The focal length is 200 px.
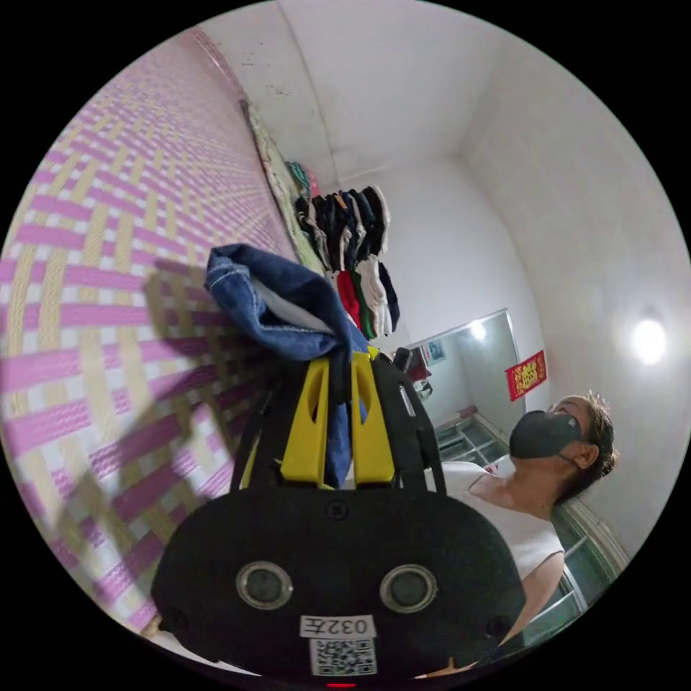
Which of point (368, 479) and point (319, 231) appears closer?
point (368, 479)

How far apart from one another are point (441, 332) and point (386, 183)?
2.00 meters

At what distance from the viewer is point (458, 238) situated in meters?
2.03

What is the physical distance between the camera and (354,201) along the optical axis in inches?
37.52

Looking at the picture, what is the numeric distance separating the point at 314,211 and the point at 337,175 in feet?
5.91

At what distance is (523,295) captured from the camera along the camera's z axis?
6.749ft

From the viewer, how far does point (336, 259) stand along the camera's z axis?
112.7 cm

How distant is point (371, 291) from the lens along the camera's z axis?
864 millimetres

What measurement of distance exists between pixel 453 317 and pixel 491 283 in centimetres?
73.0

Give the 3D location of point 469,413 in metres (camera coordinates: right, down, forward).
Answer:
(2.994, 1.497, 4.378)

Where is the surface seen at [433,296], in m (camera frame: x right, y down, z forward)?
(0.980, -0.655, 2.171)

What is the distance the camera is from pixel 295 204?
0.89m

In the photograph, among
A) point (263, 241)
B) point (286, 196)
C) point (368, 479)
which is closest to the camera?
point (368, 479)

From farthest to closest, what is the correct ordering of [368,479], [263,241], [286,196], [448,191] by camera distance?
1. [448,191]
2. [286,196]
3. [263,241]
4. [368,479]

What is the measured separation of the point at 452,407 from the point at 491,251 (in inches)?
148.34

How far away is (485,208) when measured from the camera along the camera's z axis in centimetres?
192.3

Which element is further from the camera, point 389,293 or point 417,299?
point 417,299

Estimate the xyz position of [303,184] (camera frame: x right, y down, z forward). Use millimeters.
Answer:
(-435, -1608, 1516)

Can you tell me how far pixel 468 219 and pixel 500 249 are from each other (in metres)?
0.57

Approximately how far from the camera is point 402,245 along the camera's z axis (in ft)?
6.90

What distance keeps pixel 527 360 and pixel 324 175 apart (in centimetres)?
354.2

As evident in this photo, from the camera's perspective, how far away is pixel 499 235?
77.35 inches

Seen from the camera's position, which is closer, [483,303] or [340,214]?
[340,214]
